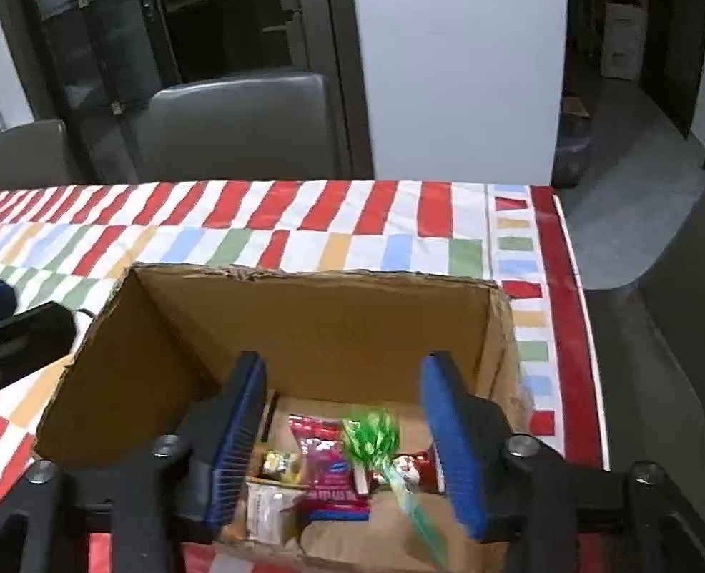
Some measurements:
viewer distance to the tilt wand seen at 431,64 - Tilt wand not found
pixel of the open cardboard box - 307,322
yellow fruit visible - No
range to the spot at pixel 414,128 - 51 inches
